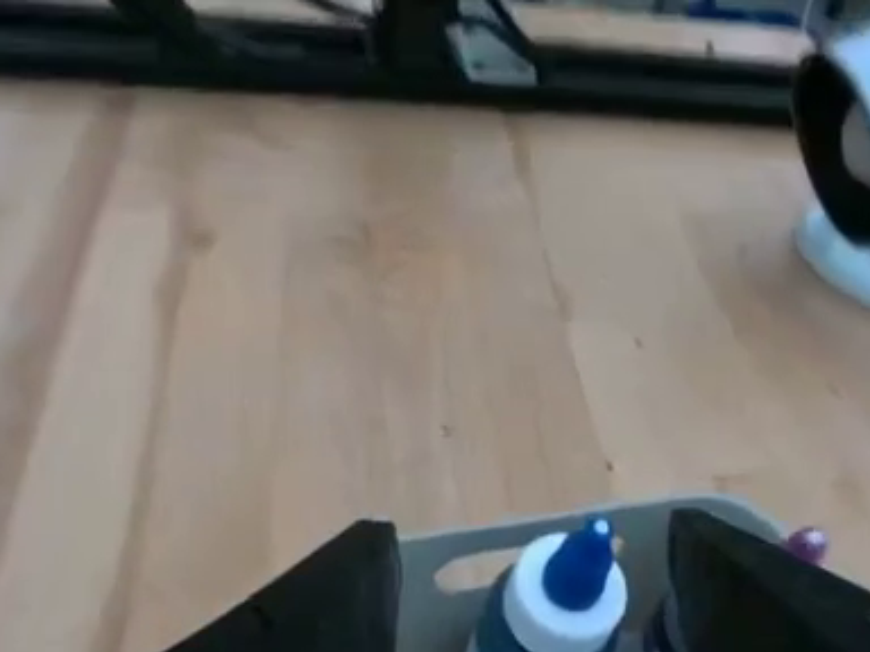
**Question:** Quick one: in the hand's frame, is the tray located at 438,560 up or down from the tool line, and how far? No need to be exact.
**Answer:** Down by 52 millimetres.

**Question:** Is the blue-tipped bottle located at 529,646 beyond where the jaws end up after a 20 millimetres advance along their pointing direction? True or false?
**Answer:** True.

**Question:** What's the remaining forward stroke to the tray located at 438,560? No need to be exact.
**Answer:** ~78 millimetres.

